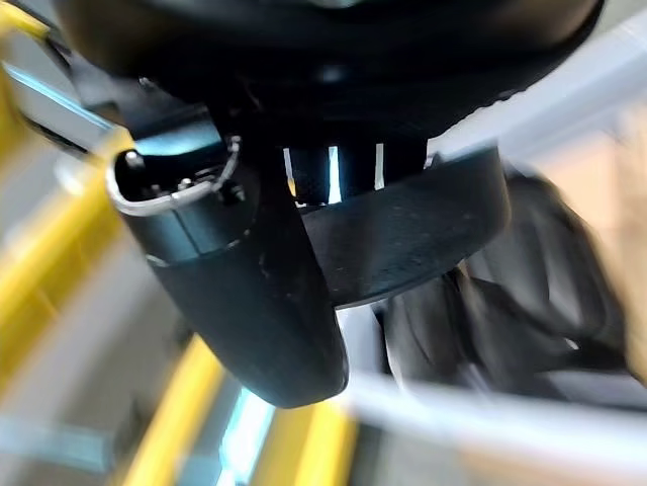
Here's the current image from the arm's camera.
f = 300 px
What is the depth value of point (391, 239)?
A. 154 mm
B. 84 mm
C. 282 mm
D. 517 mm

B. 84 mm

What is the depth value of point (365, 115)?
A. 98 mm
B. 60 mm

B. 60 mm

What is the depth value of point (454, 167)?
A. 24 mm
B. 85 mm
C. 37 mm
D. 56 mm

B. 85 mm

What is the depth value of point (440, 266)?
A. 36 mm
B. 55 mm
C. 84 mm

C. 84 mm

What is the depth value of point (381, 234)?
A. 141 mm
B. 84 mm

B. 84 mm

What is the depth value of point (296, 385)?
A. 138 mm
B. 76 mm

B. 76 mm

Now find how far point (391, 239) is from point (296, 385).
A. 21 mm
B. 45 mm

B. 45 mm

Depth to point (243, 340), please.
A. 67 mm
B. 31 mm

A. 67 mm

